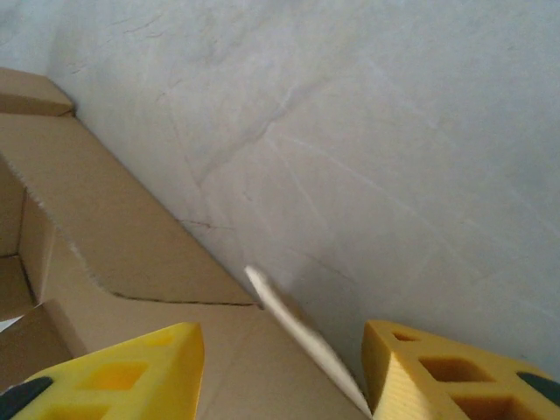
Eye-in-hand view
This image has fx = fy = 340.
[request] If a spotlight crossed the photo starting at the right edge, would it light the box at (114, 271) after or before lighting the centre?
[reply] After
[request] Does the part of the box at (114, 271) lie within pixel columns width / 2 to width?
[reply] No
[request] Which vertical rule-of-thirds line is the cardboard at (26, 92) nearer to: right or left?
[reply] Left
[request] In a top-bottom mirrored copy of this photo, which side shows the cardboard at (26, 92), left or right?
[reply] Left
